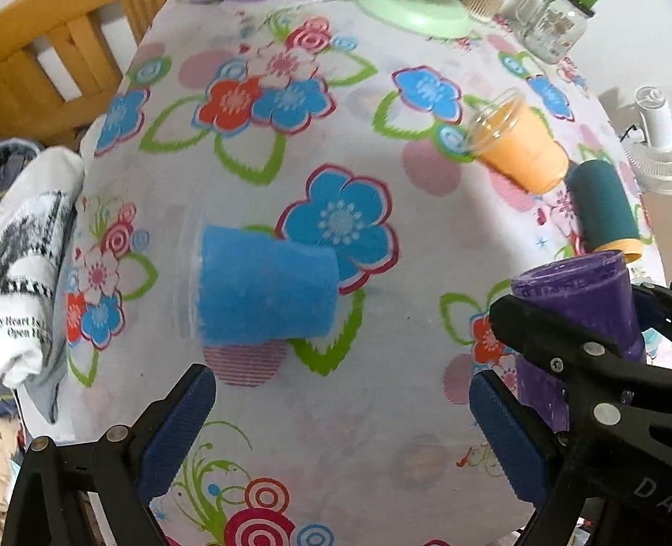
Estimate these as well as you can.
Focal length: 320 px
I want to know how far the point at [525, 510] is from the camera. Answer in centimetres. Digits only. 18.4
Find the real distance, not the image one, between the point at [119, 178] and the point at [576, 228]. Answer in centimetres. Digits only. 43.6
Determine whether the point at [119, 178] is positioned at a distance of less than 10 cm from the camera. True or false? False
